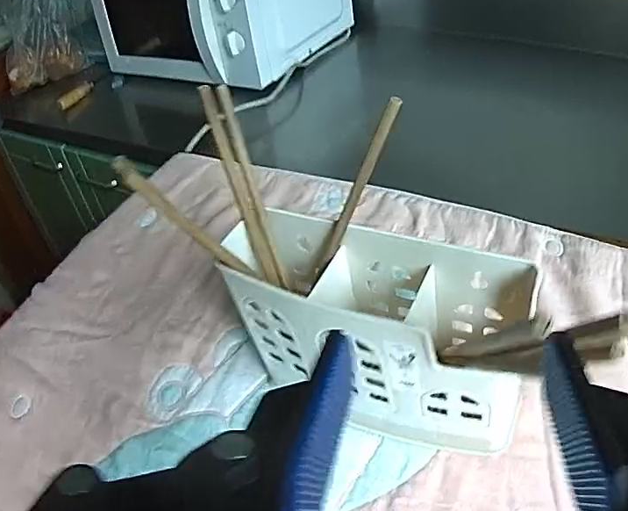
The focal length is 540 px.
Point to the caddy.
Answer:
[384, 316]

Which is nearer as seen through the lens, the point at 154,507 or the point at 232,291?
the point at 154,507

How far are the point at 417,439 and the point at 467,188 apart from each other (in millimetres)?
321

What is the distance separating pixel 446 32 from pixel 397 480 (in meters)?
0.86

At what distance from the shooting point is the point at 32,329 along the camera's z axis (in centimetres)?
53.2

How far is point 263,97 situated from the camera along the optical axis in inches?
33.36

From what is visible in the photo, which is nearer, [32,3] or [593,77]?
[593,77]

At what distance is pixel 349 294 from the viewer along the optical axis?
36.5 centimetres

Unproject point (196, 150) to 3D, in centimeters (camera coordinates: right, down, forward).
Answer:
(-17.2, -14.4, 75.0)

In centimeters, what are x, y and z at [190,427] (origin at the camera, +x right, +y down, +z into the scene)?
(-10.5, 13.9, 42.0)

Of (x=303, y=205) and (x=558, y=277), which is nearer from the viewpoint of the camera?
(x=558, y=277)

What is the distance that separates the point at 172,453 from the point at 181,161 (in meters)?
0.43

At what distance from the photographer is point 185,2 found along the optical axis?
0.81m

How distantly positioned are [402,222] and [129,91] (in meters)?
0.69

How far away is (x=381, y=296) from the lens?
0.36 metres

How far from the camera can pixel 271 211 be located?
0.37 meters

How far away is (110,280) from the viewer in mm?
566

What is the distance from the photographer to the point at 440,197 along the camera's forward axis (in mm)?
586
